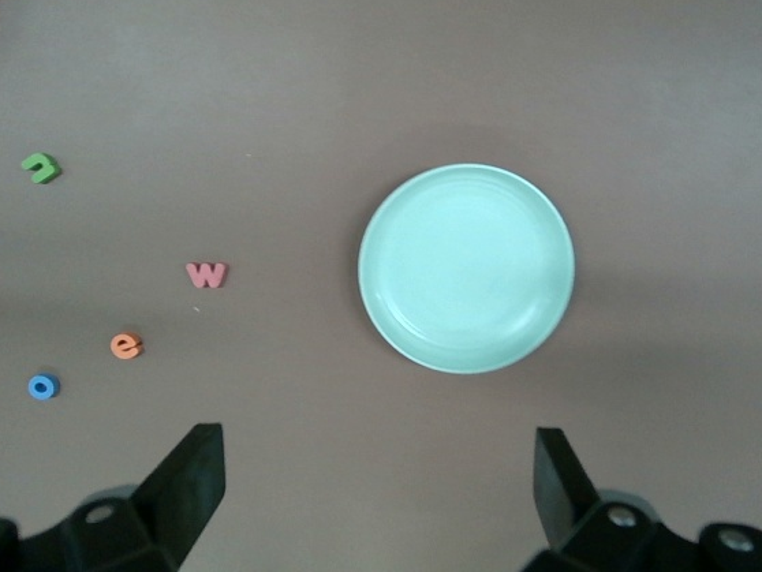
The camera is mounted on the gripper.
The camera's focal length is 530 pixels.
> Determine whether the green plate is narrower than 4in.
No
